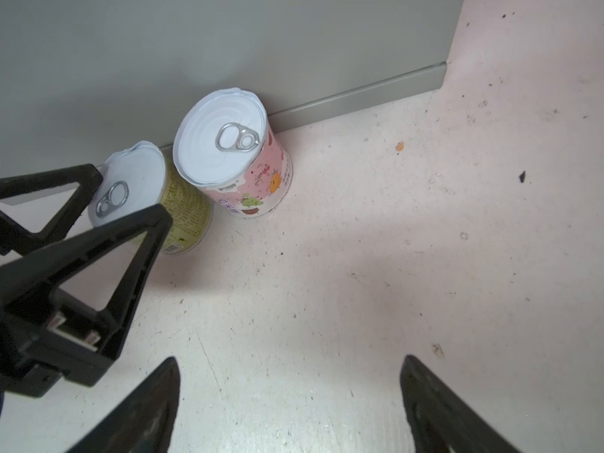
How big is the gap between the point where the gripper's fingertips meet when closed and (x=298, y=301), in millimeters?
96

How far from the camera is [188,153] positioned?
180mm

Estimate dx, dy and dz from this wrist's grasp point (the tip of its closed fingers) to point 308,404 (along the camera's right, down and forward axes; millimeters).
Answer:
(11, 61, 75)

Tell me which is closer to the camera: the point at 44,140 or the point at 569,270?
the point at 569,270

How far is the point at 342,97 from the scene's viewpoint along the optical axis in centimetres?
20.9

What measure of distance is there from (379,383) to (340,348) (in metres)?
0.03

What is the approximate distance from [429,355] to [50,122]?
0.33 meters

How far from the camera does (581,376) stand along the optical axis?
0.14 meters

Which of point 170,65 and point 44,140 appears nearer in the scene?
point 170,65

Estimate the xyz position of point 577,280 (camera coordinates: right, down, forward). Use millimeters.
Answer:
(155, 29, 154)

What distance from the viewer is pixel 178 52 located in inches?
6.36

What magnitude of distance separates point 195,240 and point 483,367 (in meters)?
0.22

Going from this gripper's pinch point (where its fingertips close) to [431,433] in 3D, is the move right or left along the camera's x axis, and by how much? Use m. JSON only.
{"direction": "right", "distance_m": 0.047}

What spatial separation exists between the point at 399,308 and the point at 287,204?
0.366 feet

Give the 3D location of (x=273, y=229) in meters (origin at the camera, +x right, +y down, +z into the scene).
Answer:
(-0.025, 0.003, 0.212)

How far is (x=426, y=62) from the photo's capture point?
189mm

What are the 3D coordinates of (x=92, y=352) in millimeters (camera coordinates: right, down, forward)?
(-102, 57, 116)

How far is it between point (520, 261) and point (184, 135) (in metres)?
0.24

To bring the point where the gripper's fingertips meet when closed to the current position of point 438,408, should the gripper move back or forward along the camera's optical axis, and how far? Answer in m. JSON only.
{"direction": "back", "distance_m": 0.019}

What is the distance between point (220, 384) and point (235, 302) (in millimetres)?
57

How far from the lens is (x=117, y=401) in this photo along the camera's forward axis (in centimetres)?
20.5

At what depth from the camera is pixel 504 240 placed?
0.17m

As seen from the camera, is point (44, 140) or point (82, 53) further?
point (44, 140)

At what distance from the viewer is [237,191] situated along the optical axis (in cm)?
17.8

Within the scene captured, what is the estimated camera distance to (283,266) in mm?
201
